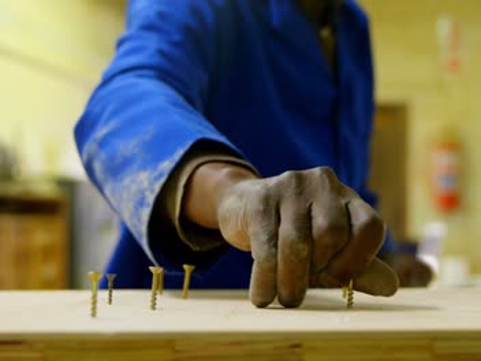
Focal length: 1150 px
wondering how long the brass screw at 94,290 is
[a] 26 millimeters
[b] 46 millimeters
b
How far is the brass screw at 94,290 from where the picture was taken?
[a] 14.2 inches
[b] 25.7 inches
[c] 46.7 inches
c
